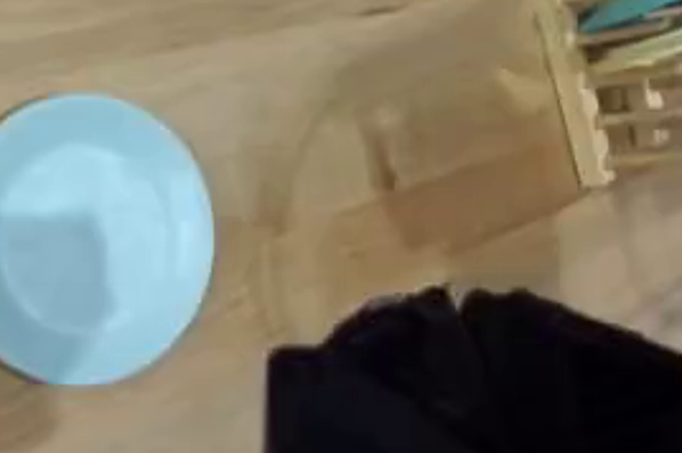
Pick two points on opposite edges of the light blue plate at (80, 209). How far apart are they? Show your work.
Physical size ~ 11.4 cm
Edge pixels: (78, 95), (78, 385)
Apparent size = 385 - 95 = 290 px
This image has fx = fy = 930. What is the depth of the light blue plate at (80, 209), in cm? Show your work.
Distance = focal length * physical size / apparent size = 930 * 11.4 / 290 = 36.6 cm
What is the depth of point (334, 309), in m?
0.451
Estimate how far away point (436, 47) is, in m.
0.489
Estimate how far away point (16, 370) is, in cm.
35.6
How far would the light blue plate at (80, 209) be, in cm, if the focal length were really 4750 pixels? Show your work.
Distance = focal length * physical size / apparent size = 4750 * 11.4 / 290 = 186.7 cm
